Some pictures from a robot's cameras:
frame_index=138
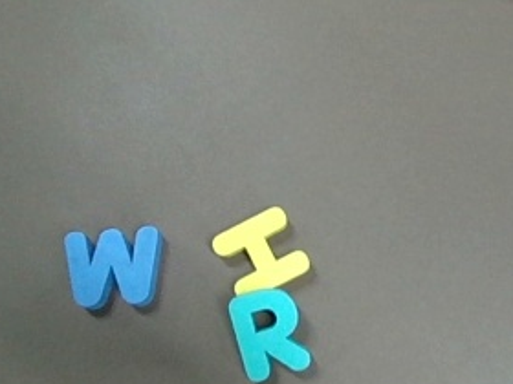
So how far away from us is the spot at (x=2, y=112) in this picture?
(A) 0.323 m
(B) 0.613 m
A
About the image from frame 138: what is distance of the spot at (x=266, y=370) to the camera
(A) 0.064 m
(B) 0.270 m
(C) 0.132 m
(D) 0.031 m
B
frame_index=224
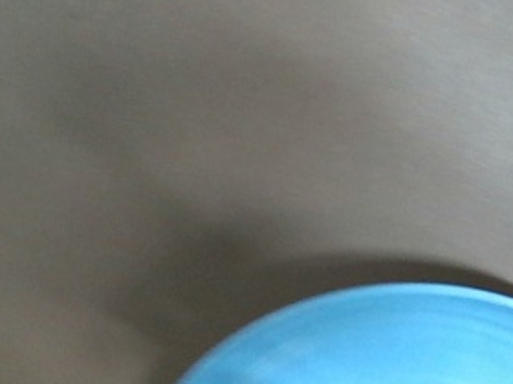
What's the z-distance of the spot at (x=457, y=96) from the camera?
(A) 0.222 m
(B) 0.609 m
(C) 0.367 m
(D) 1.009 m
A
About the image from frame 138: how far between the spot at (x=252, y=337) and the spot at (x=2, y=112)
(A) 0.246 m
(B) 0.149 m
B
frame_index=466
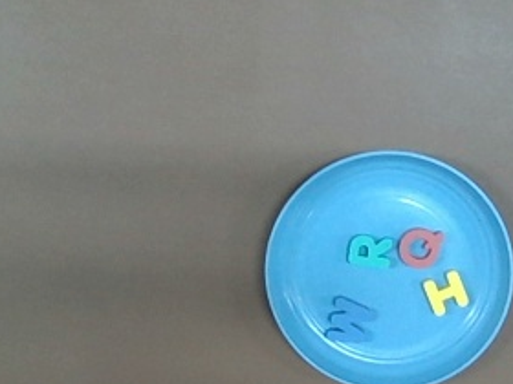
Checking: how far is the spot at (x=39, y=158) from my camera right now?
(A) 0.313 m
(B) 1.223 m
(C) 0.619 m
C
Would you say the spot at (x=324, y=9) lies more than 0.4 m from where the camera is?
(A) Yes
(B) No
A
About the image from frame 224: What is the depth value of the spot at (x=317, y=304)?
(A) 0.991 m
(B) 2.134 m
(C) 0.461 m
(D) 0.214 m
D
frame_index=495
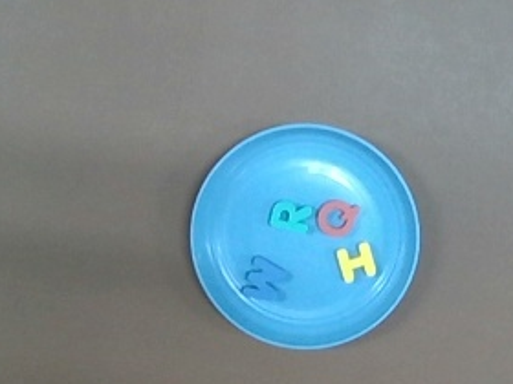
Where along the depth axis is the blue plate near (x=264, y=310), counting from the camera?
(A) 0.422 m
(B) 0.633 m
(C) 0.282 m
B
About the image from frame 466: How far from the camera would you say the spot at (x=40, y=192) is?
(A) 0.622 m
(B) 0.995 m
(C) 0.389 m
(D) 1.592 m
A
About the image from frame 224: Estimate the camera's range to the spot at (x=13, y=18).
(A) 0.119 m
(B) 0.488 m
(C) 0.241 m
C
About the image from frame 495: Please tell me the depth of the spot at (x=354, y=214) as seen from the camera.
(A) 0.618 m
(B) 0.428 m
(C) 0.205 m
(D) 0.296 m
A
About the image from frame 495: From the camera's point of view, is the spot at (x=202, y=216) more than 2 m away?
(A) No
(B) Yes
A
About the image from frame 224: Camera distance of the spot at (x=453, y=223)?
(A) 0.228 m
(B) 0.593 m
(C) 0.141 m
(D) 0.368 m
A
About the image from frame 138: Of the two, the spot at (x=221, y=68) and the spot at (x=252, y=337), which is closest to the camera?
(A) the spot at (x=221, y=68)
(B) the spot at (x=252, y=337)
B
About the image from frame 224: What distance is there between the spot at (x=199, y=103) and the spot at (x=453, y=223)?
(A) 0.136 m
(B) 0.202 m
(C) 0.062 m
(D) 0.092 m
D
